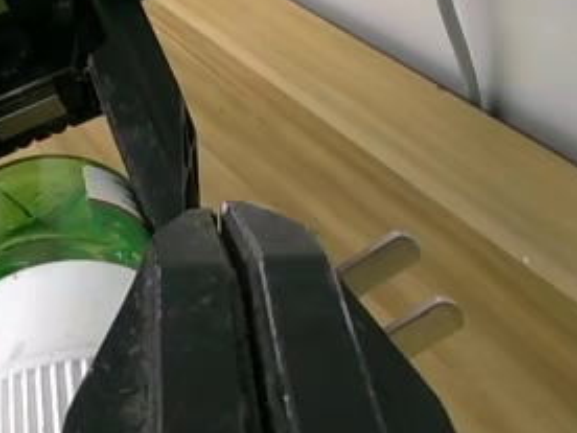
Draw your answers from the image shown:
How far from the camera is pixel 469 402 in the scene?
0.367 meters

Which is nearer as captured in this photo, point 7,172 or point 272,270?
point 272,270

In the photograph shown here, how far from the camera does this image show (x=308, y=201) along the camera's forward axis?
449 millimetres

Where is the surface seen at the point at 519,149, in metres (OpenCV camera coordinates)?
(0.113, -0.035, 0.430)

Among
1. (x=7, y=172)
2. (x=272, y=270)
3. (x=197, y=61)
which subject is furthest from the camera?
(x=197, y=61)

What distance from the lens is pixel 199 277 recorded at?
7.8cm

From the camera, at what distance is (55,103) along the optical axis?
19.4cm

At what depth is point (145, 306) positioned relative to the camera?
0.076m

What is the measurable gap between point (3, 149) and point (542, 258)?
273 millimetres

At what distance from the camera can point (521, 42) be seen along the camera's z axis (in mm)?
400

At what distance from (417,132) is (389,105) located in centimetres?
2.6

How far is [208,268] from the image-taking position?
8.0 centimetres

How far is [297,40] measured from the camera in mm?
522

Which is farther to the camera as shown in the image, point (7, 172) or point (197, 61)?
point (197, 61)

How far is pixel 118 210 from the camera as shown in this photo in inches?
5.60

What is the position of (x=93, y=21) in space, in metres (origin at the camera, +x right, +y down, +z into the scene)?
(-0.043, -0.043, 0.173)

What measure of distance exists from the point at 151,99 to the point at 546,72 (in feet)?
0.951

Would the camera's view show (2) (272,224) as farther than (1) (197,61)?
No

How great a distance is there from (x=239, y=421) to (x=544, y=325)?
334 millimetres

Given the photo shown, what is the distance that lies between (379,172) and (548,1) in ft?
0.416

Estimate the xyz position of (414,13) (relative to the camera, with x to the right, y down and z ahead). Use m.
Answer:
(0.068, -0.111, 0.455)

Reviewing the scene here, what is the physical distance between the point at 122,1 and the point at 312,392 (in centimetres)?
12.6

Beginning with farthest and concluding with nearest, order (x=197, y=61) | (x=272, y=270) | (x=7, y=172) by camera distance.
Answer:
(x=197, y=61) > (x=7, y=172) > (x=272, y=270)
